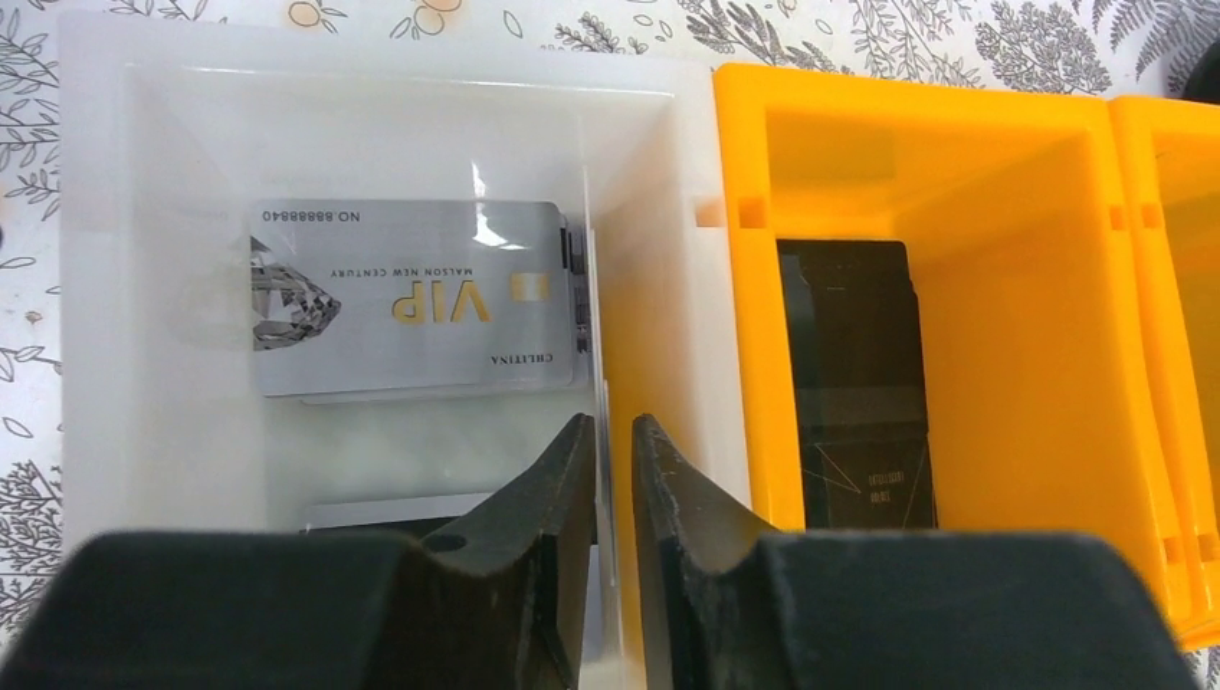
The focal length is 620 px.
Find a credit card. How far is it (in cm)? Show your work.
Location: (413, 293)
Edge pixels: (418, 201), (418, 394)
Size in the image = 394 - 201 = 193 px
Real size ≈ 5.6 cm
Distance from the camera = focal length · real size / size in the image = 620 · 5.6 / 193 = 18.0 cm
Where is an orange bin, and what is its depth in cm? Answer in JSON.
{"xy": [971, 173], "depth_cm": 18.8}
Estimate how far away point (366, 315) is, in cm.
17.3
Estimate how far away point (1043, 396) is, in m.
0.185
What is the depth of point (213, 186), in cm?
14.1
